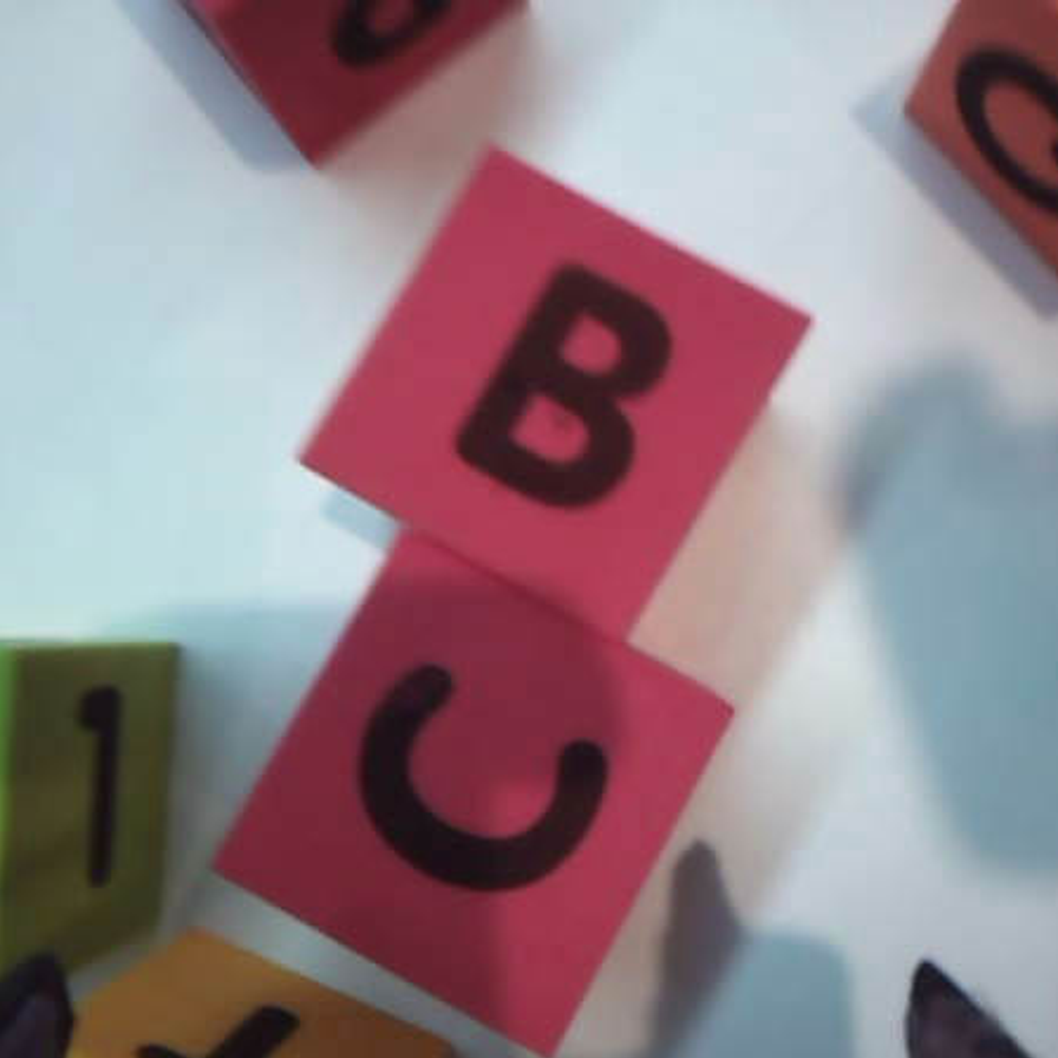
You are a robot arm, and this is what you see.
[request] camera to the pink-red block at pixel (466, 801) distance pls
Measure in mm.
[reply] approximately 139 mm
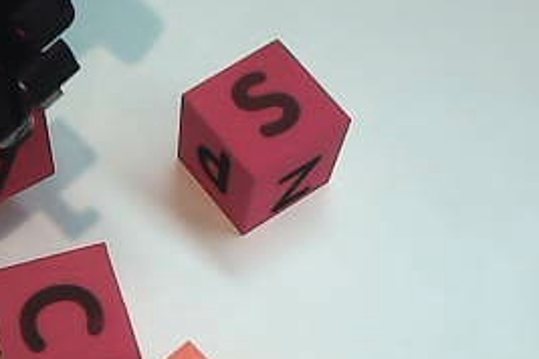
[request] camera to the pink-red block at pixel (263, 132) distance pls
Measure in mm.
[reply] approximately 375 mm
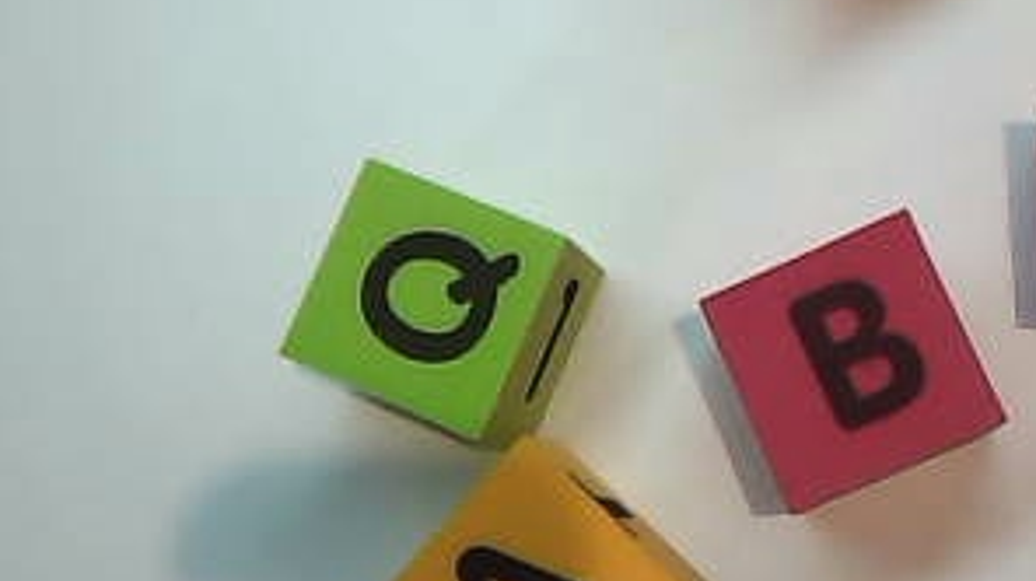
[request] camera to the lime green block at pixel (442, 306) distance pls
Measure in mm.
[reply] approximately 355 mm
